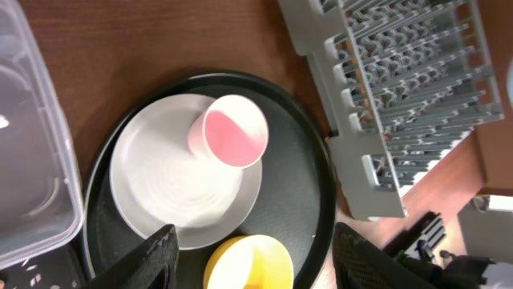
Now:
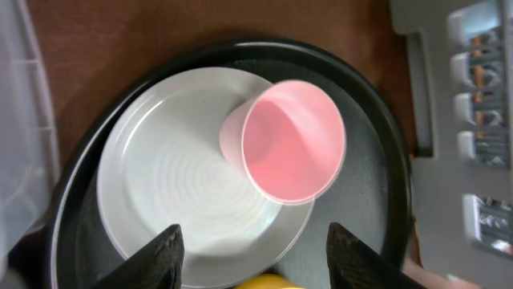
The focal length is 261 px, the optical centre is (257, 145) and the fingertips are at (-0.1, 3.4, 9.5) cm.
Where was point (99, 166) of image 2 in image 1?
[110, 171]
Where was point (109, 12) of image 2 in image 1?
[99, 68]
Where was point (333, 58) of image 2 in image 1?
[257, 78]
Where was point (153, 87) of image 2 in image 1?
[138, 114]
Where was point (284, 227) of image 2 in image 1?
[243, 199]
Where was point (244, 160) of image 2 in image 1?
[210, 151]
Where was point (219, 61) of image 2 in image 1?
[180, 90]
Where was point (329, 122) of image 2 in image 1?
[256, 118]
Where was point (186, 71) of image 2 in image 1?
[158, 100]
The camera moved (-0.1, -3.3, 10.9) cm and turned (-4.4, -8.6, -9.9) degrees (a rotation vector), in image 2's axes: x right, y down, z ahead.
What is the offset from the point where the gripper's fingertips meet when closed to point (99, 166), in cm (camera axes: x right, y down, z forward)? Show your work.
In image 1: (110, 171)
Lens distortion: small
With the camera's turn undone = (110, 171) rotated by (4.4, 8.6, 9.9) degrees = (157, 129)
Disparity in x = 157 − 99 = 58 px
Pixels from centre = 157 − 257 = -100 px
Depth = (focal length × move right − pixels from centre × move ahead) / disparity = (261 × (-0.1) − (-100) × 10.9) / 58 = (-26.1 − (-1090)) / 58 = 1063.9 / 58 = 18.3 cm
Right of the camera = (x − centre x) × depth / focal length = (99 − 257) × 18.3 / 261 = -11.1 cm
Down from the camera = (y − centre y) × depth / focal length = (166 − 145) × 18.3 / 261 = 1.5 cm
Offset = (right, down, depth) − fingertips = (-11.1, 1.5, 18.3) − (-0.1, 3.4, 9.5) = (-11.0, -1.9, 8.8) cm
Between the fingers? no
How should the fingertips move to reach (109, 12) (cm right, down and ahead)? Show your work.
In image 1: (99, 68)
Lens distortion: small
With the camera's turn undone = (99, 68) rotated by (4.4, 8.6, 9.9) degrees = (161, 30)
Disparity in x = 161 − 109 = 52 px
Pixels from centre = 161 − 257 = -96 px
Depth = (focal length × move right − pixels from centre × move ahead) / disparity = (261 × (-0.1) − (-96) × 10.9) / 52 = (-26.1 − (-1046.4)) / 52 = 1020.3 / 52 = 19.6 cm
Right of the camera = (x − centre x) × depth / focal length = (109 − 257) × 19.6 / 261 = -11.1 cm
Down from the camera = (y − centre y) × depth / focal length = (12 − 145) × 19.6 / 261 = -10.0 cm
Offset = (right, down, depth) − fingertips = (-11.1, -10.0, 19.6) − (-0.1, 3.4, 9.5) = (-11.0, -13.4, 10.1) cm
Between the fingers? no
